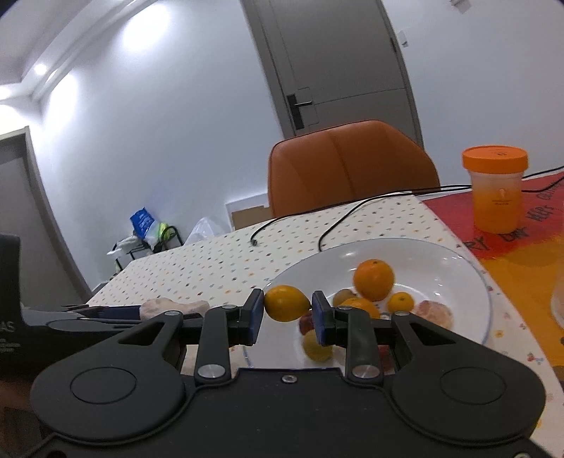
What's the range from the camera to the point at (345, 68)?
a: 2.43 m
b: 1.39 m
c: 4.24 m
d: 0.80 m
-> b
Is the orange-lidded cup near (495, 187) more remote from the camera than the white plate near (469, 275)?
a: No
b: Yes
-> b
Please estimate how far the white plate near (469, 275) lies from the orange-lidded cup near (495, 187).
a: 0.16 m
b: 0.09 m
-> a
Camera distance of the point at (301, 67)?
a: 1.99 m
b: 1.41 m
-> b
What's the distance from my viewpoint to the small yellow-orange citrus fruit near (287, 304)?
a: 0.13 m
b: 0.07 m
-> a
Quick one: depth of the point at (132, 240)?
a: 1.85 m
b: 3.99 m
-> a
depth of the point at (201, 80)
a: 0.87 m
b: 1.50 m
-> b
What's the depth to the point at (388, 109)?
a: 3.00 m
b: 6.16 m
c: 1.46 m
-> c
